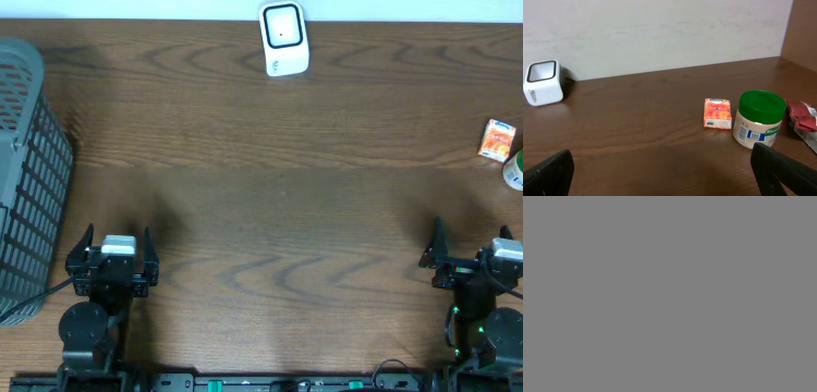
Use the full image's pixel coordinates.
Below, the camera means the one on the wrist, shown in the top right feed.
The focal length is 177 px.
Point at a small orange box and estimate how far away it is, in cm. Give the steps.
Location: (718, 113)
Edges: (703, 113), (731, 114)
Size in pixels = √((731 - 703)² + (114 - 113)²) = 28 px
Actual size ≈ 5.3 cm
Depth = focal length · actual size / size in pixels = 177 · 5.3 / 28 = 33.5 cm
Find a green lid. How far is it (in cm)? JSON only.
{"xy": [759, 118], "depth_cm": 26.7}
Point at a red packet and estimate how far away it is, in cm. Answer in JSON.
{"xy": [811, 117], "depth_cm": 27.5}
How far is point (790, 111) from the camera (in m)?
0.33
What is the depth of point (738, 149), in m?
0.30
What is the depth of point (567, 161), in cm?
9.1
